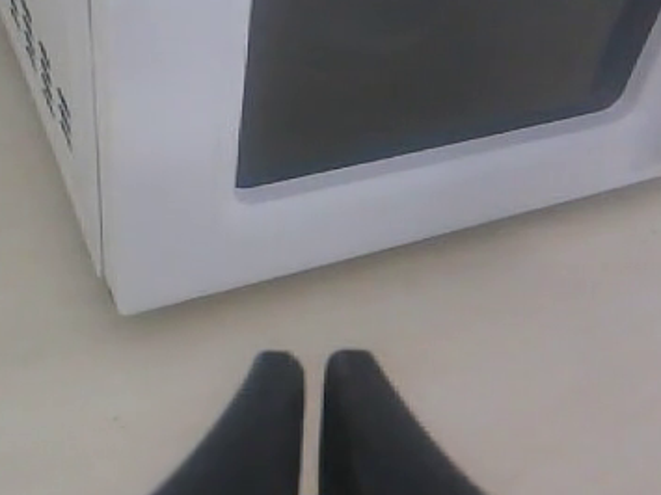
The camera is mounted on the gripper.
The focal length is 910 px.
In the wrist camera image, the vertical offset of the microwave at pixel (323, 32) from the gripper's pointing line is 10 millimeters up.
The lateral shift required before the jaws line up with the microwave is 3 millimeters to the left.
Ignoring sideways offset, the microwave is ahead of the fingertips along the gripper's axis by 257 millimeters.
